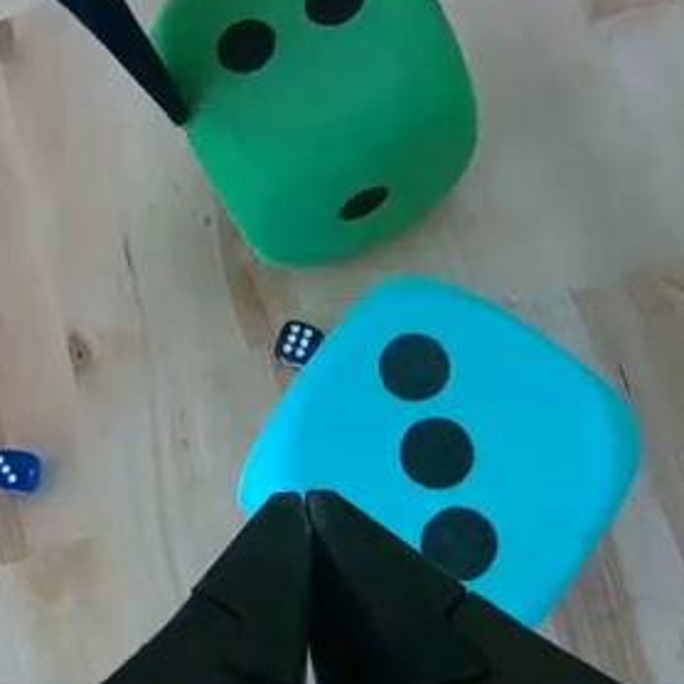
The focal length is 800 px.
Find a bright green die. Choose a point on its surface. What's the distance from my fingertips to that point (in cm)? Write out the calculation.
Where the fingertips would meet: at (307, 520), depth ≈ 11.0 cm
Bright green die: at (311, 52), depth ≈ 21.7 cm
Ahead = object depth - fingertip depth = 21.7 - 11.0 = 10.7 cm
Right of the fingertips ≈ 1.1 cm
Down from the fingertips ≈ -10.8 cm
Distance = √(ahead² + right² + down²) = √(10.7² + 1.1² + (-10.8)²) = 15.2 cm
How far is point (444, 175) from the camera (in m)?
0.240
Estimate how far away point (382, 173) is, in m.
0.222
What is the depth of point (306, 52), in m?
0.217
